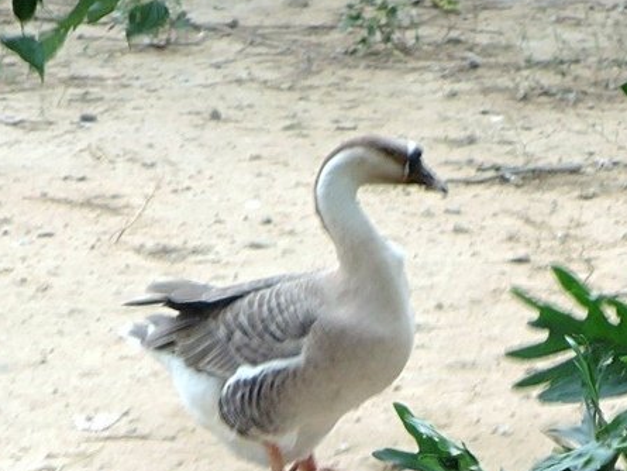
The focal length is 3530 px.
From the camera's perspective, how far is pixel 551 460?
261 inches

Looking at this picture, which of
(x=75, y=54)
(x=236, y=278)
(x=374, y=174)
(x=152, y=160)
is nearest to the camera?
(x=374, y=174)

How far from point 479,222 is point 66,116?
3.01 meters

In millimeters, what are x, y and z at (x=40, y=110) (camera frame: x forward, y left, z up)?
(15140, 1169, 533)

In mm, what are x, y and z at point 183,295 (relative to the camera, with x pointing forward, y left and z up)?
(9681, 355, -164)

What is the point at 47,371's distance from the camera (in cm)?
1048

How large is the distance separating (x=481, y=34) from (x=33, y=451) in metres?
8.04

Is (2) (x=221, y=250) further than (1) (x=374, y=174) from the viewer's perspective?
Yes

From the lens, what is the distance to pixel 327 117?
14830 millimetres

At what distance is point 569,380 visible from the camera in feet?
23.2

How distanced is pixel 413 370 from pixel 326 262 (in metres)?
1.61

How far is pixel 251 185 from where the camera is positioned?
43.8 feet

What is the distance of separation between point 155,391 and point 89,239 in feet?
6.78

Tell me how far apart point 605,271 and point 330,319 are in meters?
2.78

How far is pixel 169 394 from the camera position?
10374mm

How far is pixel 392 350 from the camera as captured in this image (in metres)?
8.82

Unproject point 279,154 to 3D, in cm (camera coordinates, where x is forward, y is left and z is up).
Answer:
(1399, 13, 32)

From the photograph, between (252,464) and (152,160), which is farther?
(152,160)

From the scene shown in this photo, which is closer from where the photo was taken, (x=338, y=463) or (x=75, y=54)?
(x=338, y=463)

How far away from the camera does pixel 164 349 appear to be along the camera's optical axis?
966cm

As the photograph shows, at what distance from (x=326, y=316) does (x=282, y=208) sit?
4.00 meters

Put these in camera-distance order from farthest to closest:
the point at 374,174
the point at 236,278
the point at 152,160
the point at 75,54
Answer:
the point at 75,54, the point at 152,160, the point at 236,278, the point at 374,174

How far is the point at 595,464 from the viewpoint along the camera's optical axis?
6.16 m
